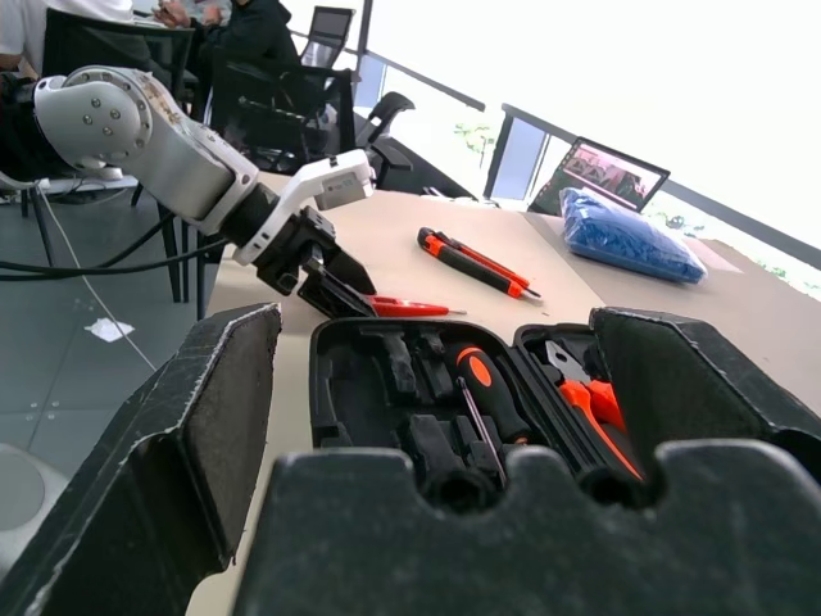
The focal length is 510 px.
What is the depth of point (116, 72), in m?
0.294
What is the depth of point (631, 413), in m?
0.089
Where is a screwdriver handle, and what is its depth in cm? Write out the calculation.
Location: (471, 362)
Edge pixels: (476, 404), (506, 384)
Apparent size = sqrt((506 - 476)**2 + (404 - 384)**2) = 36 px
True size ~ 2.3 cm
Depth = focal length * true size / apparent size = 510 * 2.3 / 36 = 32.6 cm
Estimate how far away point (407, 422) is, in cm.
28.6
